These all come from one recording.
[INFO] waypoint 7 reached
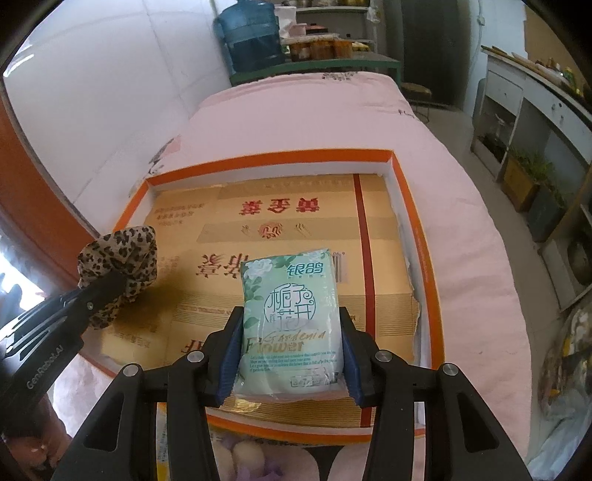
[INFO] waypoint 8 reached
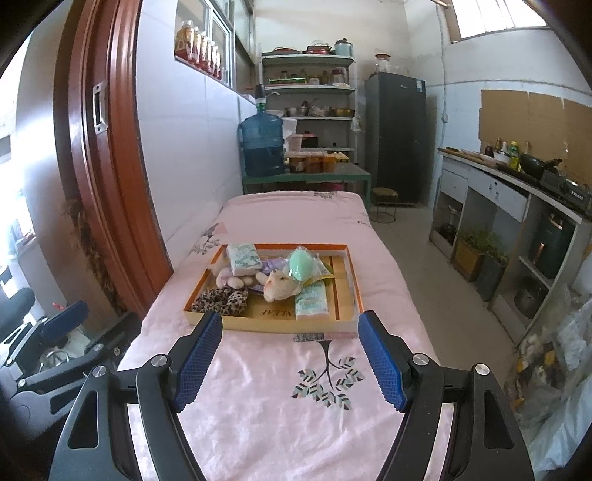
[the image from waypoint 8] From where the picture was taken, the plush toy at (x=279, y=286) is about 370 mm away.
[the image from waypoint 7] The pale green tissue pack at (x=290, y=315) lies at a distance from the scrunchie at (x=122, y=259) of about 129 mm.
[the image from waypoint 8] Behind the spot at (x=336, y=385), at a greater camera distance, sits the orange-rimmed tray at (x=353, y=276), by 168 mm.
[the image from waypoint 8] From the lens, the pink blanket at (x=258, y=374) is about 285 mm away.
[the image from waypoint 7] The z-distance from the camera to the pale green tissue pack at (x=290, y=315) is 104 mm.
